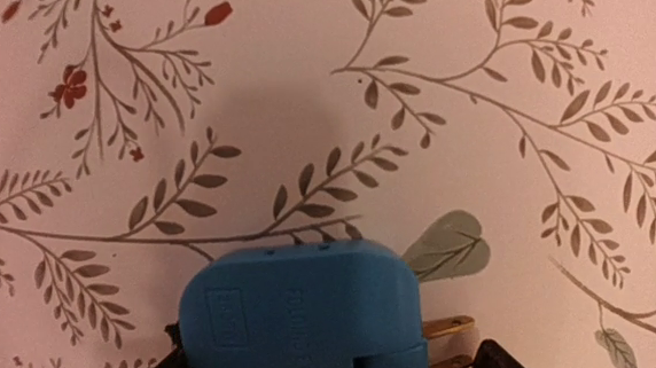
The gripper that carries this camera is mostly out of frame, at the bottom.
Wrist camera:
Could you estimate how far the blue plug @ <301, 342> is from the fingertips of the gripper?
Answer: About 2.3 cm.
